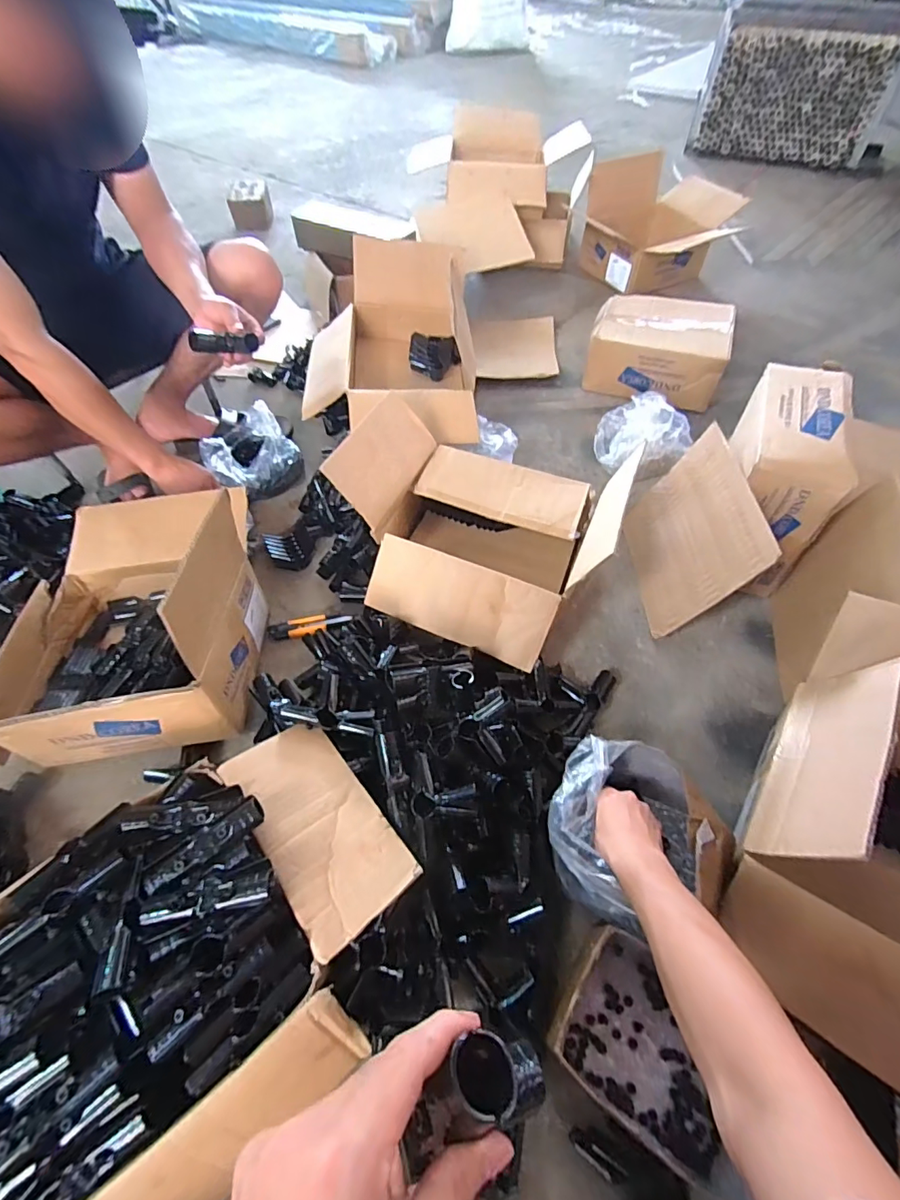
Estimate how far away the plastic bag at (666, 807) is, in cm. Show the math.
Edge pixels: (637, 742), (637, 939)
Physical size ≈ 25.6 cm
Size in the image = 939 - 742 = 197 px
Focal length ≈ 490 px
Depth = focal length · physical size / size in the image = 490 · 25.6 / 197 = 63.7 cm
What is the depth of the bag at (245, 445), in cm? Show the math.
Edge pixels: (225, 409), (287, 491)
Physical size ≈ 22.5 cm
Size in the image = √((287 - 225)² + (491 - 409)²) = 103 px
Depth = focal length · physical size / size in the image = 490 · 22.5 / 103 = 107.0 cm
